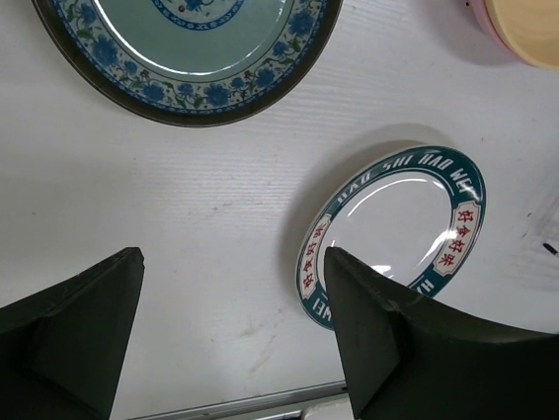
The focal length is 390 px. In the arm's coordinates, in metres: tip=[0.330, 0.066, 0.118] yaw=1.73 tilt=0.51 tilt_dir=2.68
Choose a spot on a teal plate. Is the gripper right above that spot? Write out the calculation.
Teal plate: at (191, 48)
Going straight down, the gripper lands at: (183, 165)
Error right in the picture ≈ 0.008 m
Error up in the picture ≈ 0.067 m
Picture right, in the arm's axes = (cos(yaw), sin(yaw)) = (cos(1.73), sin(1.73)) = (-0.159, 0.987)
Picture up, in the arm's axes = (-sin(yaw), cos(yaw)) = (-0.987, -0.159)
Move = error right * picture right + error up * picture up = 0.008 * (-0.159, 0.987) + 0.067 * (-0.987, -0.159) = (-0.067, -0.003) m
New position = tip + move = (0.330, 0.066) + (-0.067, -0.003) = (0.263, 0.063) m
Distance to move = sqrt((-0.067)^2 + (-0.003)^2) = 0.067 m
Lined up (within 0.02 m)? 0.067 >= 0.02, so no
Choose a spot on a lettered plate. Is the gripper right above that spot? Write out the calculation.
Lettered plate: at (408, 214)
Going straight down, the gripper lands at: (183, 165)
Error right in the picture ≈ 0.181 m
Error up in the picture ≈ -0.066 m
Picture right, in the arm's axes = (cos(yaw), sin(yaw)) = (cos(1.73), sin(1.73)) = (-0.159, 0.987)
Picture up, in the arm's axes = (-sin(yaw), cos(yaw)) = (-0.987, -0.159)
Move = error right * picture right + error up * picture up = 0.181 * (-0.159, 0.987) + (-0.066) * (-0.987, -0.159) = (0.036, 0.189) m
New position = tip + move = (0.330, 0.066) + (0.036, 0.189) = (0.366, 0.255) m
Distance to move = sqrt(0.036^2 + 0.189^2) = 0.192 m
Lined up (within 0.02 m)? 0.192 >= 0.02, so no
